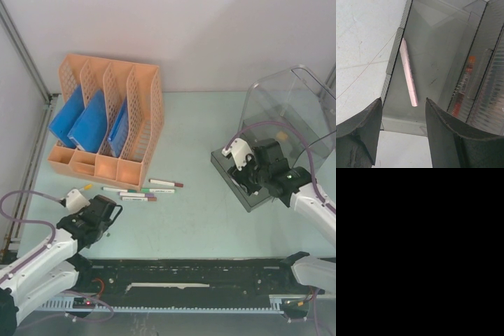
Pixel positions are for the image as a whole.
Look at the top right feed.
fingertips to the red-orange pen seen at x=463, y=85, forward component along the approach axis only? 2.5 inches.
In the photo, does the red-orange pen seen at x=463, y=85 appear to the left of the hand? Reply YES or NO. NO.
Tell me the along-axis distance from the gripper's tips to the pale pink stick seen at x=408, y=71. 4.0 inches.
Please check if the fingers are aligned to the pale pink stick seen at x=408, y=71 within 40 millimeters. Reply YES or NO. NO.
